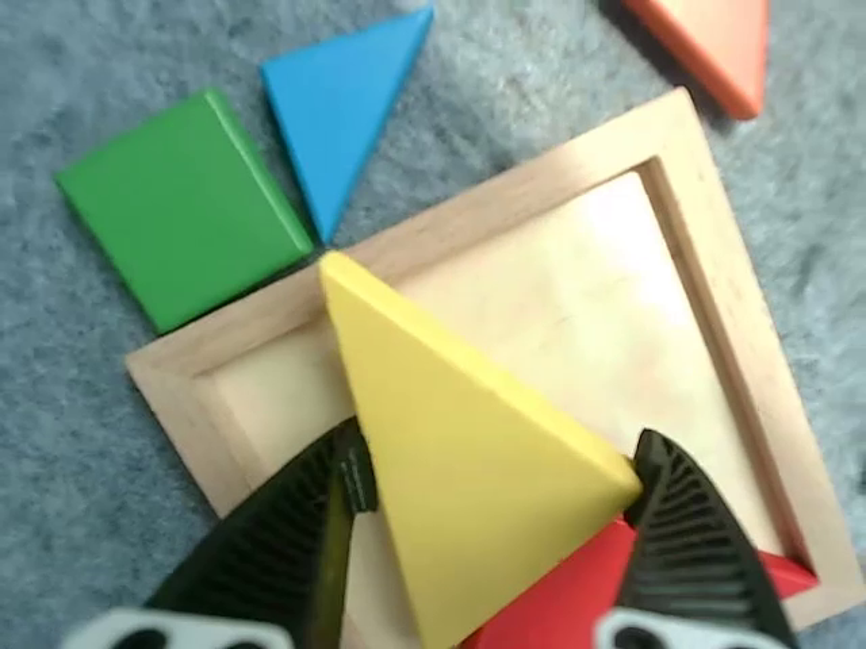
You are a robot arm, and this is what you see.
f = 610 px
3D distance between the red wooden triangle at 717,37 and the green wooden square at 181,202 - 10.3 cm
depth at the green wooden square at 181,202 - 11.4 cm
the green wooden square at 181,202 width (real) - 3.4 cm
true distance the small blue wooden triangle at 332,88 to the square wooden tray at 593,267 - 6.2 cm
